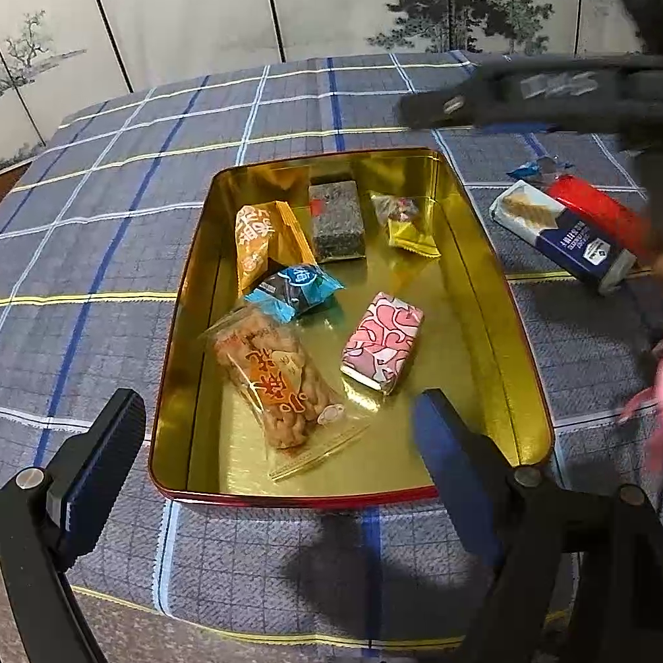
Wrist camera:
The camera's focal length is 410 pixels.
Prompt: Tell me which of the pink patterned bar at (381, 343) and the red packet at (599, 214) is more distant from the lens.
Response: the red packet

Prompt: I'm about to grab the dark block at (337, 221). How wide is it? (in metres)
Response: approximately 0.035m

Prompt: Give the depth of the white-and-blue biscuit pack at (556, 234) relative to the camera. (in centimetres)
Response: approximately 24.5cm

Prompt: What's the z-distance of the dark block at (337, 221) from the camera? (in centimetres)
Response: approximately 27.4cm

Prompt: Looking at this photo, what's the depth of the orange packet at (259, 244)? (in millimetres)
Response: approximately 261mm

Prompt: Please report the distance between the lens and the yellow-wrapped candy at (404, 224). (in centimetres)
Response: approximately 26.5cm

